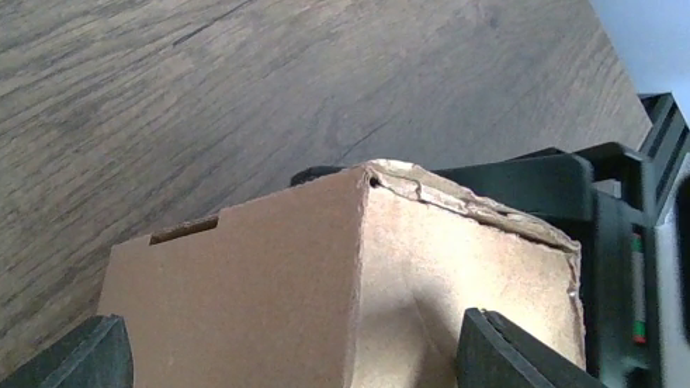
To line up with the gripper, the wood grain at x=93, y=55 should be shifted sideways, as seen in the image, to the right.
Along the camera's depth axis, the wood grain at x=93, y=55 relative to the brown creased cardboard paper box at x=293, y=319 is farther.
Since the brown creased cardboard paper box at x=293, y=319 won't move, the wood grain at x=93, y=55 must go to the right in the image to meet it.
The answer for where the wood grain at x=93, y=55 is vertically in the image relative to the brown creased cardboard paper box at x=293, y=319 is up.
